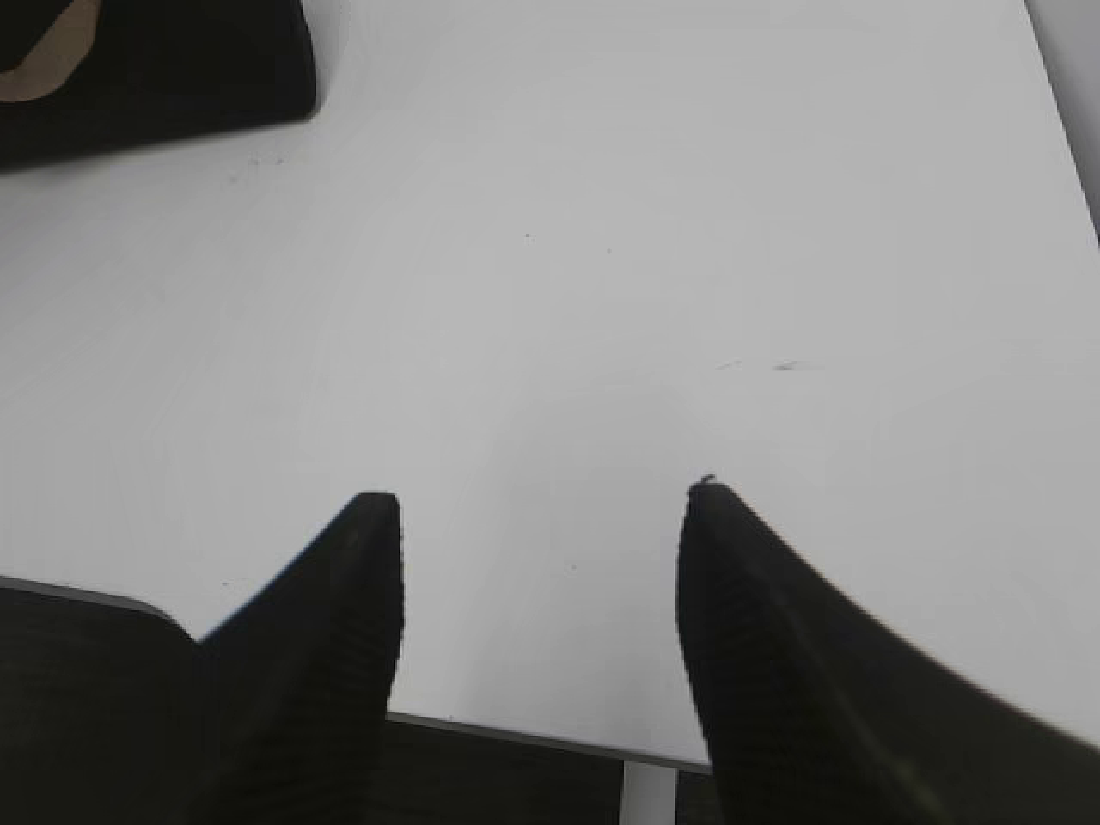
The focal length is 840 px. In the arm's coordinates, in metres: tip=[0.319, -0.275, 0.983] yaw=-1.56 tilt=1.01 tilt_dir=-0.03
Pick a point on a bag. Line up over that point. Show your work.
Bag: pixel (157, 71)
Going straight down, the gripper lands at: (490, 786)
Error right in the image ≈ -0.170 m
Error up in the image ≈ 0.307 m
Image right, in the arm's axes = (cos(yaw), sin(yaw)) = (cos(-1.56), sin(-1.56)) = (0.011, -1.000)
Image up, in the arm's axes = (-sin(yaw), cos(yaw)) = (1.000, 0.011)
Move = error right × image right + error up × image up = -0.170 × (0.011, -1.000) + 0.307 × (1.000, 0.011) = (0.305, 0.173) m
Target = tip + move = (0.319, -0.275) + (0.305, 0.173) = (0.624, -0.102) m
Distance to move = √(0.305² + 0.173²) = 0.351 m
Lined up before the move (within 0.02 m)? 0.351 ≥ 0.02, so no
